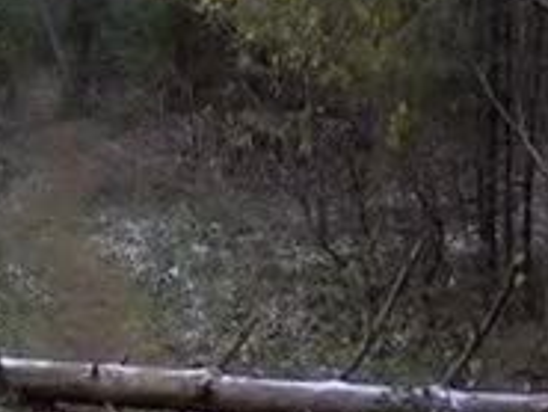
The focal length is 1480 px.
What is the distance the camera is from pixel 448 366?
1018 centimetres

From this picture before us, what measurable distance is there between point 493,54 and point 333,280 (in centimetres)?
270

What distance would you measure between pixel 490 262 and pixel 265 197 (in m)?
5.06

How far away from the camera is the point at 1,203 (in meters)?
18.4

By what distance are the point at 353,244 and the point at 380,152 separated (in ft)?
3.00

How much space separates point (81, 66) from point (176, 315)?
14.3 meters

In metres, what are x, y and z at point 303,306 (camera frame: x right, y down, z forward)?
(0.25, 0.86, 12.65)

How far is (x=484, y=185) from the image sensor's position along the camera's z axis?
38.8ft

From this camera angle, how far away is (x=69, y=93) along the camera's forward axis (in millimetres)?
26052

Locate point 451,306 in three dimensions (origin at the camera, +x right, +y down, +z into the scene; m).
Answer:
(1.39, 0.79, 11.64)

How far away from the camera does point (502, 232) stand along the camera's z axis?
1193 cm

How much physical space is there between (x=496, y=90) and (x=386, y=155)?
1.49m

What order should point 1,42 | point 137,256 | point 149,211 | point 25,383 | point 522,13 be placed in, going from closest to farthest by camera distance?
point 25,383, point 522,13, point 137,256, point 149,211, point 1,42

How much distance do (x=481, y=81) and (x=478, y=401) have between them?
2832mm

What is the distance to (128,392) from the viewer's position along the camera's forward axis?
29.4 ft

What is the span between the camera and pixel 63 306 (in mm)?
13084

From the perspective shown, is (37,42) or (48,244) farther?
(37,42)

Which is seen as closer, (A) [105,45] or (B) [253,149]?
(B) [253,149]

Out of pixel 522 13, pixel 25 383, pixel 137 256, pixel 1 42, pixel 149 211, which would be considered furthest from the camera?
pixel 1 42

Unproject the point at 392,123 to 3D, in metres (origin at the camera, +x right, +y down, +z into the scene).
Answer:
(0.94, -0.66, 11.81)

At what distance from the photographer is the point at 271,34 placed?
14.1 metres

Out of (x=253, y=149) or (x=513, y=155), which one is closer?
(x=513, y=155)

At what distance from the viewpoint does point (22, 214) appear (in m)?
17.8
